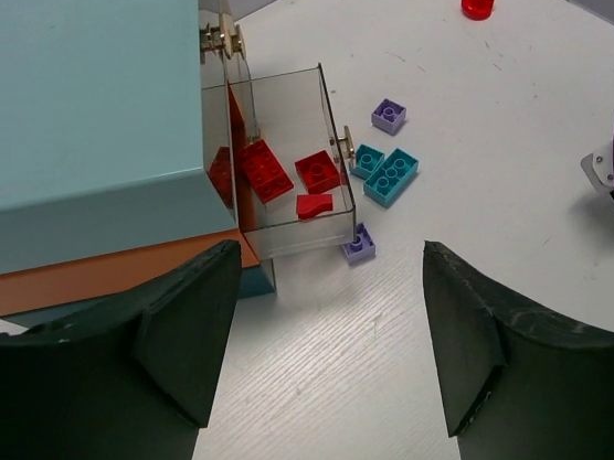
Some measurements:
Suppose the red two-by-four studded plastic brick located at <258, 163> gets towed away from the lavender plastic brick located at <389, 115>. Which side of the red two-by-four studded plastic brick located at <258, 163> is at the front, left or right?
left
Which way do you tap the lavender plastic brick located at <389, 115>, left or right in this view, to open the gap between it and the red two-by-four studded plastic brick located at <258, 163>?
right
